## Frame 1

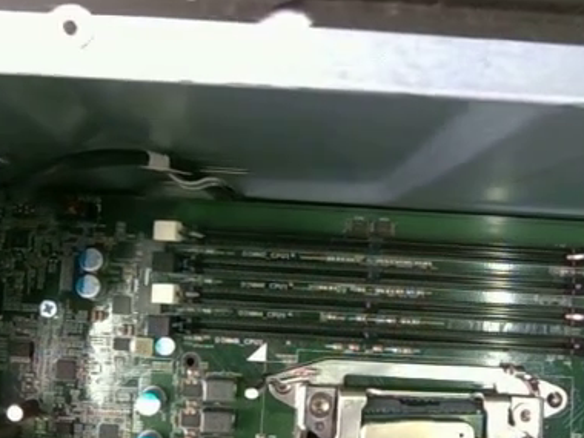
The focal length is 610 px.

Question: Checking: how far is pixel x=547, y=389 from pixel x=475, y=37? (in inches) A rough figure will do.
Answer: 7 inches

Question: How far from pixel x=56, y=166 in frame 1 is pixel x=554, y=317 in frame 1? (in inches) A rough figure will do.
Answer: 7 inches

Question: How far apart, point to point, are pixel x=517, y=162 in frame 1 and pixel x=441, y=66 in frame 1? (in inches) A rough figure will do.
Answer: 3 inches

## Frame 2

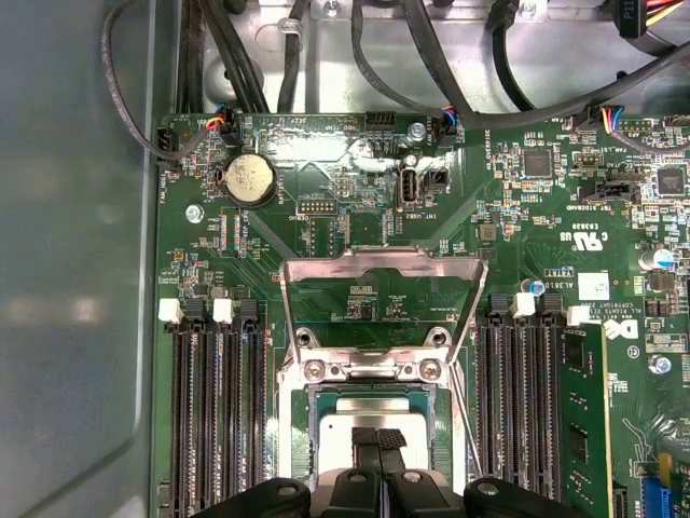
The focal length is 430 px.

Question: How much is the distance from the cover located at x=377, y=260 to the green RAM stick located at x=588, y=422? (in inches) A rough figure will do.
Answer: 4 inches

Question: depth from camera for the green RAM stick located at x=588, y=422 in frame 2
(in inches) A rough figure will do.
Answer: 6 inches

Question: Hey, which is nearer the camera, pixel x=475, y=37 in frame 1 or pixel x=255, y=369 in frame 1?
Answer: pixel x=475, y=37 in frame 1

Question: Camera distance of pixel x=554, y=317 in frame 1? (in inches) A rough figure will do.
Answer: 8 inches

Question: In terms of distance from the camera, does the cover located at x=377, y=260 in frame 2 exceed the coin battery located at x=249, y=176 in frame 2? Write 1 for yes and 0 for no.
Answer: 0

